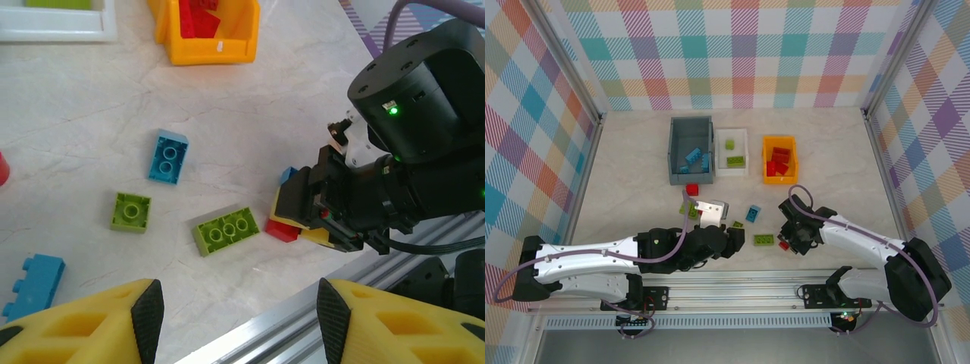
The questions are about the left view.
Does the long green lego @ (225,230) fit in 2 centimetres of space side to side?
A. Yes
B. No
B
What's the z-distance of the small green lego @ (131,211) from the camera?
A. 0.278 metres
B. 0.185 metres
A
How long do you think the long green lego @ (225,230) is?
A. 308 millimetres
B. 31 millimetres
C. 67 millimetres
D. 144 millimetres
C
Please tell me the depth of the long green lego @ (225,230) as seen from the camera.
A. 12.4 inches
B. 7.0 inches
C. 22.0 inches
A
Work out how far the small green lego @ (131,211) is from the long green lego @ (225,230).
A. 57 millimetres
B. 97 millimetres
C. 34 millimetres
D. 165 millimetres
B
